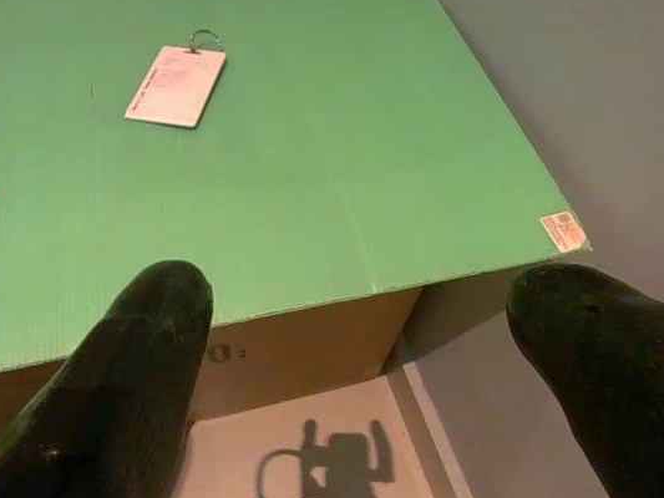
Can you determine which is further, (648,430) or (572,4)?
(572,4)

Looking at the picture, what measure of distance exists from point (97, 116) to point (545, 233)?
307 mm

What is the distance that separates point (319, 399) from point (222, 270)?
0.527 meters

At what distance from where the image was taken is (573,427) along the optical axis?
8.8 centimetres

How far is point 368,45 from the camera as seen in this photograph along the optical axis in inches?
16.22

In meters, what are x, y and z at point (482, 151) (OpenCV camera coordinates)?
(0.106, -0.068, 0.355)

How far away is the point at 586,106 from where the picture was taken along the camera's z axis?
1.063 ft

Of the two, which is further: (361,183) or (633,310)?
(361,183)

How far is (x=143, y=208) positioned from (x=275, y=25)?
0.208 m

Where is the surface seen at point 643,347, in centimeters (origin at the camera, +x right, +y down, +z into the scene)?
(4.3, 1.4, 7.0)

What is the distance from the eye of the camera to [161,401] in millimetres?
69

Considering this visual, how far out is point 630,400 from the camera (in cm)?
7.0

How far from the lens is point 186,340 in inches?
3.21

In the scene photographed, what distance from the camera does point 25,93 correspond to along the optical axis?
348 mm

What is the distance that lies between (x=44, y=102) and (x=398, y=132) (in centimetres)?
24.7

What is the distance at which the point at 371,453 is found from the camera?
2.386ft

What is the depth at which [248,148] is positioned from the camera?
335 mm

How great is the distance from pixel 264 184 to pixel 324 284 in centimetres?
8.0

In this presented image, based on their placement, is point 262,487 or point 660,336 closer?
point 660,336

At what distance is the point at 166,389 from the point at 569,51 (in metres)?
0.347

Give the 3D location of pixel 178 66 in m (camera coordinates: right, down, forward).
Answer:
(-0.113, -0.134, 0.368)

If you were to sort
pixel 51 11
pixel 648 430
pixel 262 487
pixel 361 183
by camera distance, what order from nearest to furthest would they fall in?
pixel 648 430, pixel 361 183, pixel 51 11, pixel 262 487

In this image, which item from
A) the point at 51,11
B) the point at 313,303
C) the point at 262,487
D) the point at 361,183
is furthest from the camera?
the point at 262,487
